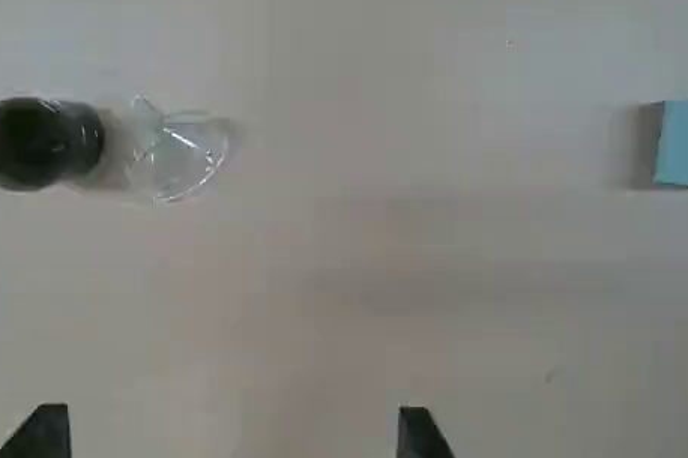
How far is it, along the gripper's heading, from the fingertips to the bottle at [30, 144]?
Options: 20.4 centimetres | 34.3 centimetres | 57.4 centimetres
34.3 centimetres
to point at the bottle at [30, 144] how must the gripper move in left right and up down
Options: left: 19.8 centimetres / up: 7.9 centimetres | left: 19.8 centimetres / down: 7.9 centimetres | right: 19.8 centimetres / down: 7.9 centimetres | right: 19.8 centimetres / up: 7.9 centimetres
left: 19.8 centimetres / up: 7.9 centimetres
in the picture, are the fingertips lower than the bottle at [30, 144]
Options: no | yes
yes
